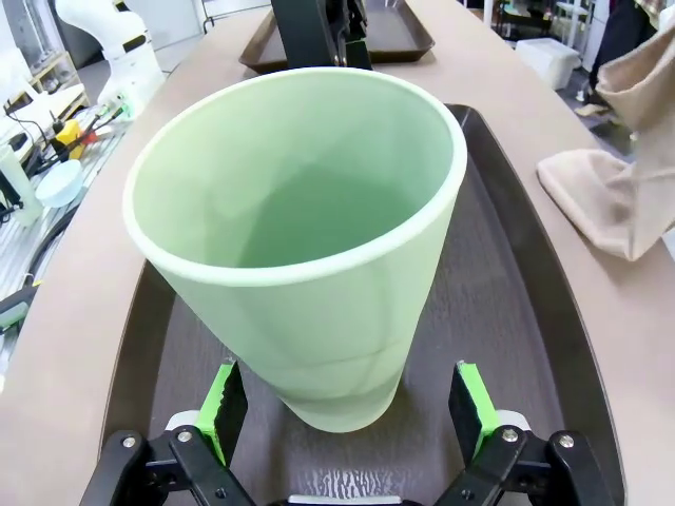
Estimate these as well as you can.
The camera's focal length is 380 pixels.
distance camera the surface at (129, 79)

703 millimeters

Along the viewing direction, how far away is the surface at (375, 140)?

118 millimeters

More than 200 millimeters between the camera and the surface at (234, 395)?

No

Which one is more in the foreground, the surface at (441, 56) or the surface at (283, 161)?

The surface at (283, 161)

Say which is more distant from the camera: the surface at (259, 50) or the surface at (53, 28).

The surface at (53, 28)

